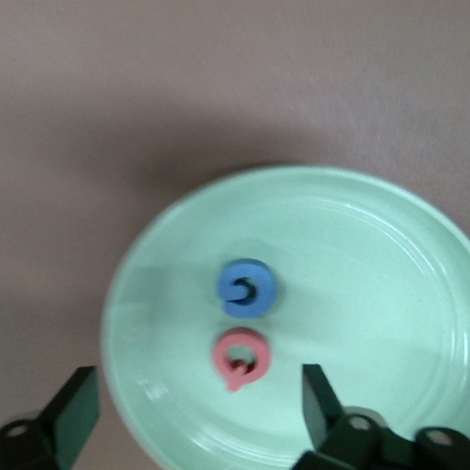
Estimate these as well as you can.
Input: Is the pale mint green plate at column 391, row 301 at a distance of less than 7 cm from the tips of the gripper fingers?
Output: Nope
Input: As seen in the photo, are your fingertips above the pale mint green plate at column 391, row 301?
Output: Nope
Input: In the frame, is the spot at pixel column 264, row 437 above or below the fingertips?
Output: Below
